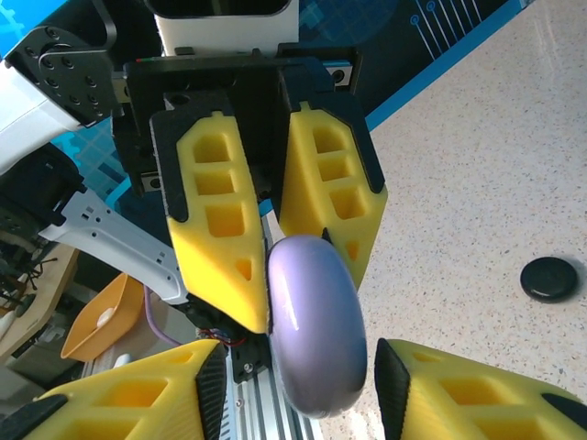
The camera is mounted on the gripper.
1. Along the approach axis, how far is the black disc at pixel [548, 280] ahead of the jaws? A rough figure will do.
22 centimetres
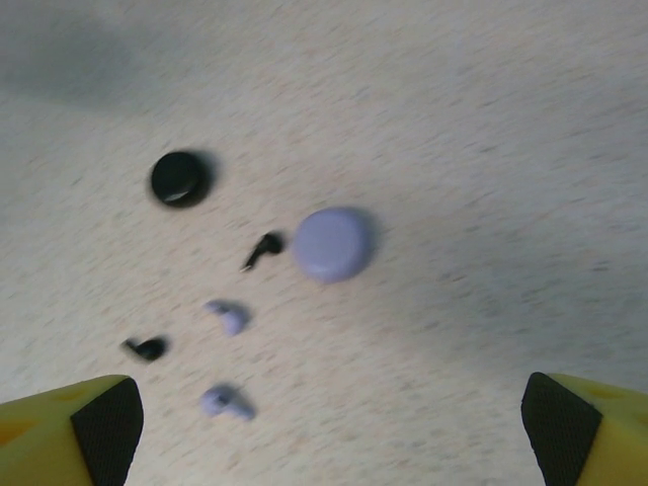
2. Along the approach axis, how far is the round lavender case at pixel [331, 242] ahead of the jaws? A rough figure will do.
16 centimetres
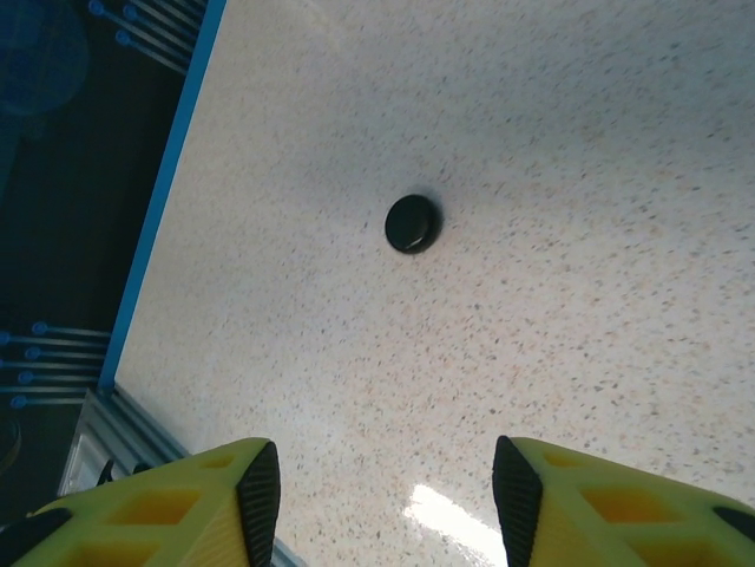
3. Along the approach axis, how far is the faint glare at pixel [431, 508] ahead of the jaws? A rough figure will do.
16 centimetres
